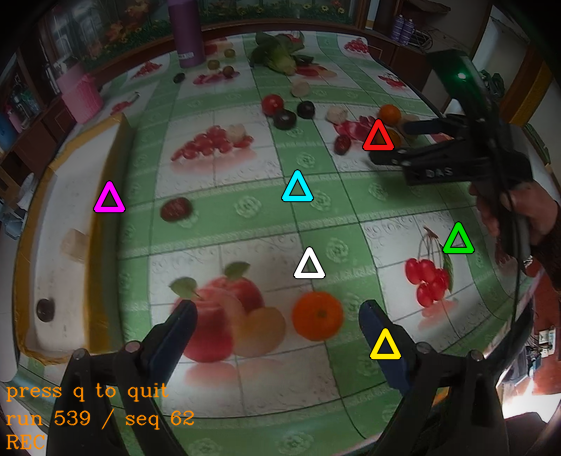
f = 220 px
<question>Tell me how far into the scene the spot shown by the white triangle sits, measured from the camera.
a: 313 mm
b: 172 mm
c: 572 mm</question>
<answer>b</answer>
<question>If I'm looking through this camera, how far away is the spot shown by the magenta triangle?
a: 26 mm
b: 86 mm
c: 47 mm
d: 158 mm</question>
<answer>d</answer>
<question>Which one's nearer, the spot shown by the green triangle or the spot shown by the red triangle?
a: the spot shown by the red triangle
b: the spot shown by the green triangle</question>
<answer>b</answer>
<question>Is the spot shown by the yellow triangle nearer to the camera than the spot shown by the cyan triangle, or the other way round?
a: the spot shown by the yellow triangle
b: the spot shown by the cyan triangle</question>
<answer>a</answer>
